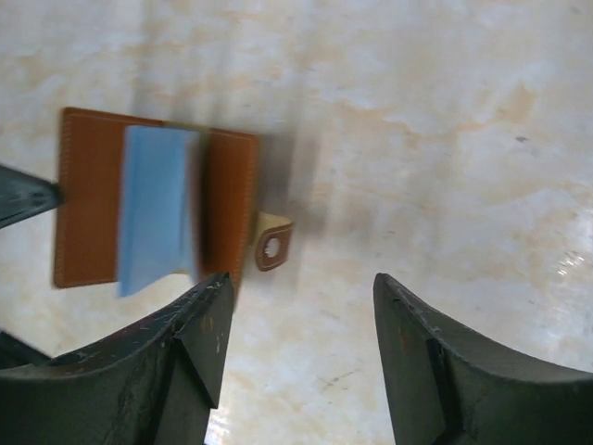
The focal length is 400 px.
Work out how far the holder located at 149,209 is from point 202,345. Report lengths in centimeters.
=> 12
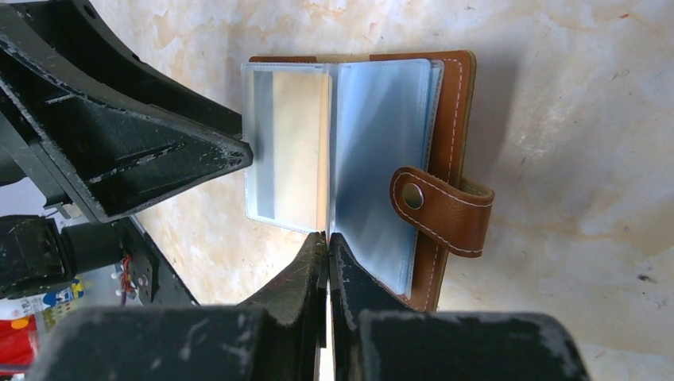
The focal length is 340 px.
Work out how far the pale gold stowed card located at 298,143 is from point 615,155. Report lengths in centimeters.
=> 14
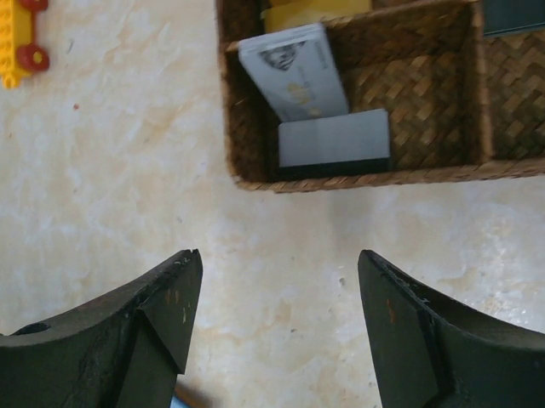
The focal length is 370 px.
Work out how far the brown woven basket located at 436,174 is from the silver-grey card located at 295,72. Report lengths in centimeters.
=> 11
